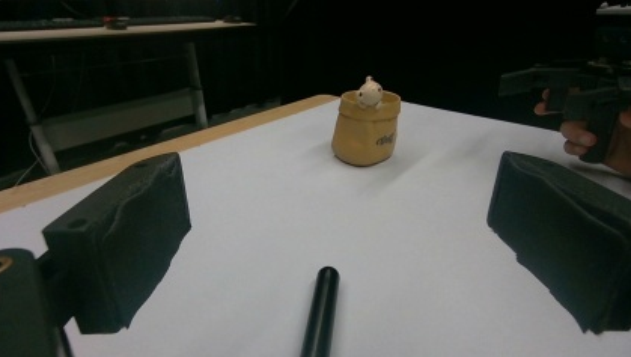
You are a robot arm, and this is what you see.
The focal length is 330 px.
> Tell me how far into the scene pixel <190, 23> sits, measured from the camera.
Options: 65.6 cm | 141.9 cm
141.9 cm
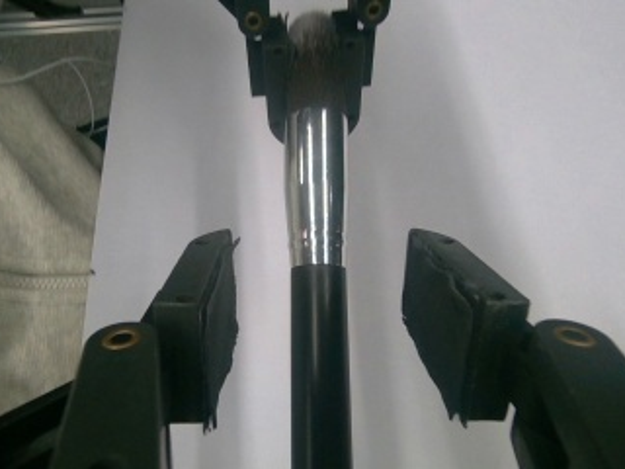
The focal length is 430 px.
> Tell me how far into the scene pixel <8, 47> sits, measured from the camera.
Options: 67.9 cm | 120.8 cm
120.8 cm
